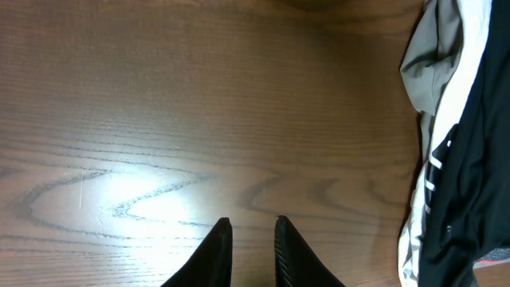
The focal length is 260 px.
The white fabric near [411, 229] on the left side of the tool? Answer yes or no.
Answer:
no
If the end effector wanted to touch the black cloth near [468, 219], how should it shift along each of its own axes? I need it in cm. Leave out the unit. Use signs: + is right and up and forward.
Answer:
[27.7, -15.6, 18.9]
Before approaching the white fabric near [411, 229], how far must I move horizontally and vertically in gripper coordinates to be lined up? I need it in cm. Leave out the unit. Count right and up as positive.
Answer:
[21.9, -18.7]
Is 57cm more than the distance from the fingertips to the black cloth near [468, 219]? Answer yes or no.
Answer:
yes
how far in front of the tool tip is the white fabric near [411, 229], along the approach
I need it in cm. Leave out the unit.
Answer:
20.3
